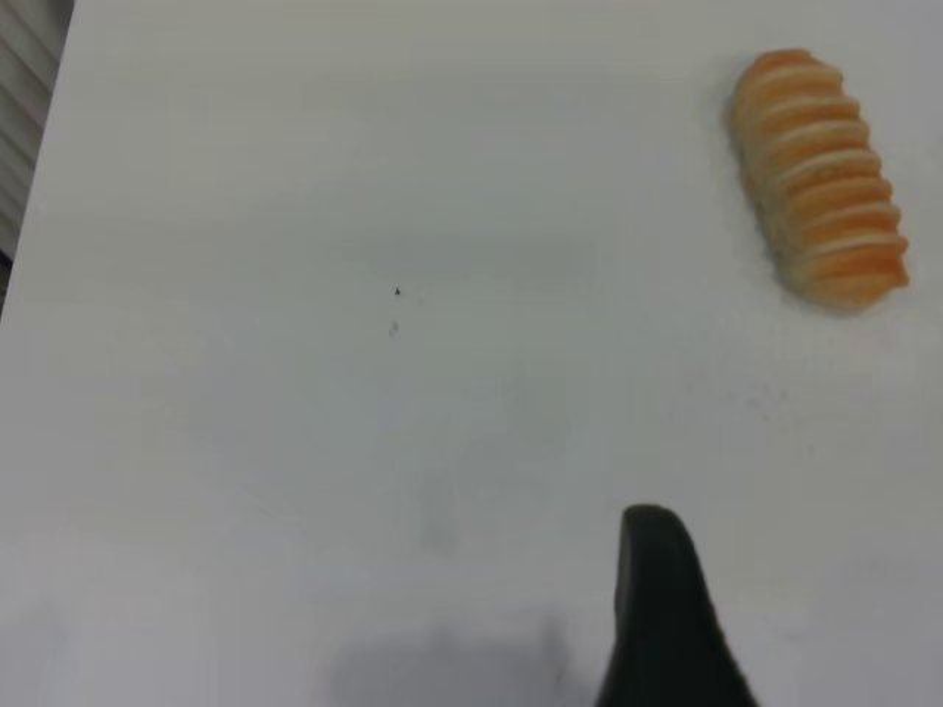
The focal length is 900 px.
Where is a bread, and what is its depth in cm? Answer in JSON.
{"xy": [819, 195], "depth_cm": 44.6}
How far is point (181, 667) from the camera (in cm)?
41.7
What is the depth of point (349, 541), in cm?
43.4
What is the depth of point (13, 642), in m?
0.425
